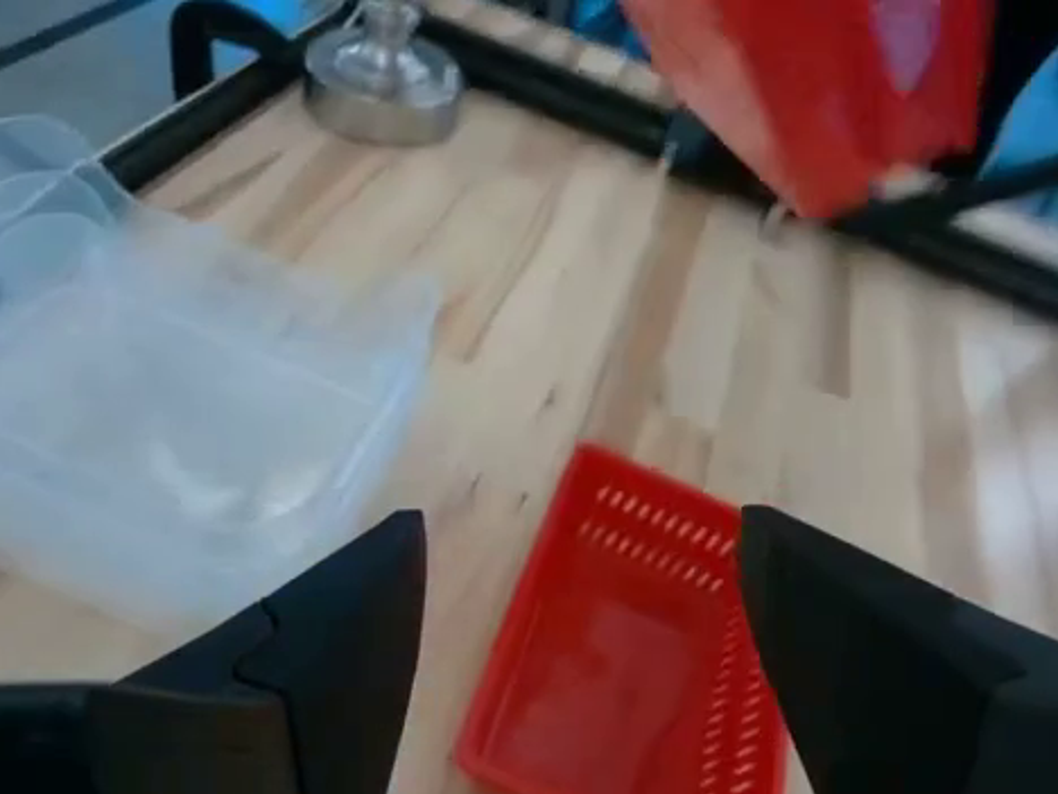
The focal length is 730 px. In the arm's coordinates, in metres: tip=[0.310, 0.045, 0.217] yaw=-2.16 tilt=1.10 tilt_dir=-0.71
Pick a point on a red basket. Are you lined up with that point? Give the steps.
Red basket: at (625, 722)
Where the gripper would land if lowered vertically: below the image
Error right in the image ≈ 0.093 m
Error up in the image ≈ 0.057 m
Image right, in the arm's axes = (cos(yaw), sin(yaw)) = (cos(-2.16), sin(-2.16)) = (-0.556, -0.831)
Image up, in the arm's axes = (-sin(yaw), cos(yaw)) = (0.831, -0.556)
Move = error right × image right + error up × image up = 0.093 × (-0.556, -0.831) + 0.057 × (0.831, -0.556) = (-0.004, -0.109) m
Goal = tip + move = (0.310, 0.045) + (-0.004, -0.109) = (0.306, -0.064) m
Distance to move = √((-0.004)² + (-0.109)²) = 0.109 m
Lined up (within 0.02 m)? 0.109 ≥ 0.02, so no
